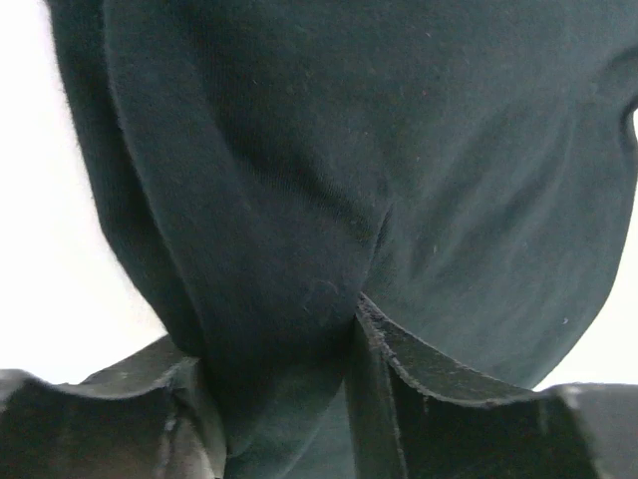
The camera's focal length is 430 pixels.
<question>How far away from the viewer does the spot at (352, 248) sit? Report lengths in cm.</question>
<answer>11.9</answer>
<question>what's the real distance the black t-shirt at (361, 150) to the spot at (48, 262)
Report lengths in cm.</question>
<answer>8.8</answer>
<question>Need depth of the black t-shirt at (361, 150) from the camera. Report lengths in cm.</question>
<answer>12.0</answer>
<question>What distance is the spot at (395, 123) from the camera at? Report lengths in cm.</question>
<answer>12.4</answer>
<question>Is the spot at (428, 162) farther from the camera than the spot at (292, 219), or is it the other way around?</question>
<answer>spot at (428, 162)</answer>
